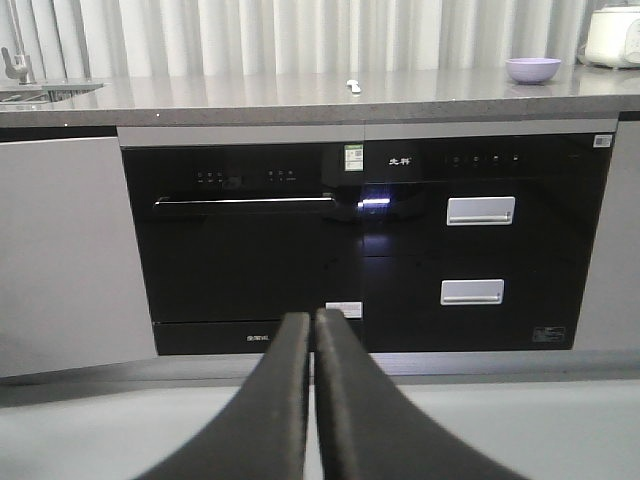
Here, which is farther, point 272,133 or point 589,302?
point 589,302

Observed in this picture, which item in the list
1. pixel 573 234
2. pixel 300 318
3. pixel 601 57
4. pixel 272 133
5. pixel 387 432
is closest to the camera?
pixel 387 432

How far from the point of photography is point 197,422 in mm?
1346

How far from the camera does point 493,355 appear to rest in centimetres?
142.4

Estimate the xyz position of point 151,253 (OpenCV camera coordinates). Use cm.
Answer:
(-40.5, 8.9, 129.0)

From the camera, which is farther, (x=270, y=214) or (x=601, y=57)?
(x=601, y=57)

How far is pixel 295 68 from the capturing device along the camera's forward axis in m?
1.76

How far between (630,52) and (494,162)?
67.9 centimetres

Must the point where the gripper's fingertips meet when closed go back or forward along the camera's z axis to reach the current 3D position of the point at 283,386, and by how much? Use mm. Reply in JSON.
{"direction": "back", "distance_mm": 37}

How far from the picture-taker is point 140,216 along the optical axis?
49.21 inches

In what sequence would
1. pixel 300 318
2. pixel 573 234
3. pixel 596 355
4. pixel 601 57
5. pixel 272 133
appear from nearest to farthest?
1. pixel 300 318
2. pixel 272 133
3. pixel 573 234
4. pixel 596 355
5. pixel 601 57

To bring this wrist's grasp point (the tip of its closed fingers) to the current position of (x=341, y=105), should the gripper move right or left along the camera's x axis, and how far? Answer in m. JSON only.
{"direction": "right", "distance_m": 0.076}

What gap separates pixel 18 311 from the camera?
135.2 cm

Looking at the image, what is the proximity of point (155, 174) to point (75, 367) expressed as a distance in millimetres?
647

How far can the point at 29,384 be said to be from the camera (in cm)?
150.4

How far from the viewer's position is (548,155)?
3.891 ft

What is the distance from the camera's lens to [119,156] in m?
1.19

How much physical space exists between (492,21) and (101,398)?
1.71 m

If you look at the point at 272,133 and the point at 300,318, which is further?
the point at 272,133

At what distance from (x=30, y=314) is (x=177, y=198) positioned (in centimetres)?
54.2

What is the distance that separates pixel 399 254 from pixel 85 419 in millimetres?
963

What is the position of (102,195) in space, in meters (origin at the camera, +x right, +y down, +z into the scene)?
(-0.504, -0.058, 1.224)

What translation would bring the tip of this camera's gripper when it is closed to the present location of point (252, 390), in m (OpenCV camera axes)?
(-0.009, -0.002, -0.038)

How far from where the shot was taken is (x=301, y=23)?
1.70 meters

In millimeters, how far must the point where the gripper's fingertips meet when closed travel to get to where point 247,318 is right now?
1286

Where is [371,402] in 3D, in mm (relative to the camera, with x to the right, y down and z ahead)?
(10, 29, 78)

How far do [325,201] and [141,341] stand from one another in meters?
0.67
